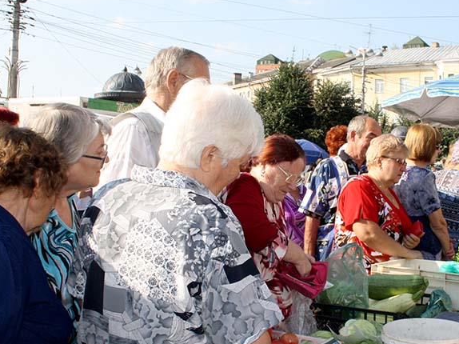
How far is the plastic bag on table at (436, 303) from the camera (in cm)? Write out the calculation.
Endpoints: (419, 316), (449, 295)
Physical size ≈ 18.6 cm
Apparent size = √((449 − 419)² + (316 − 295)²) = 37 px
Focal length ≈ 560 px
Distance = focal length × physical size ÷ apparent size = 560 × 18.6 ÷ 37 = 281.5 cm
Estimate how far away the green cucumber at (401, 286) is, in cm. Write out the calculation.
Endpoints: (367, 286), (427, 286)
Physical size ≈ 31.7 cm
Apparent size = 427 − 367 = 60 px
Distance = focal length × physical size ÷ apparent size = 560 × 31.7 ÷ 60 = 295.9 cm
